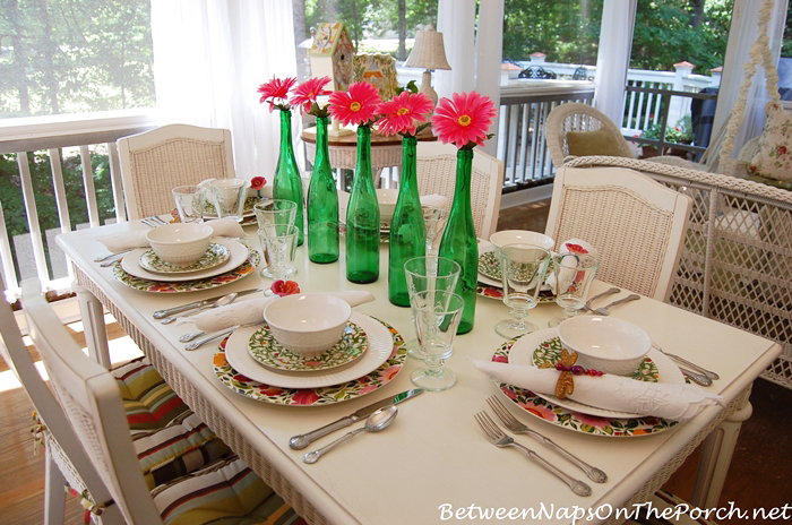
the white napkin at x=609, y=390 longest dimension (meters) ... 0.4
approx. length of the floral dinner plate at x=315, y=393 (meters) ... 0.3
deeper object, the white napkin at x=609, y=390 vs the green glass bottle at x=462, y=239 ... green glass bottle
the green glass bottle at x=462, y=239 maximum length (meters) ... 0.3
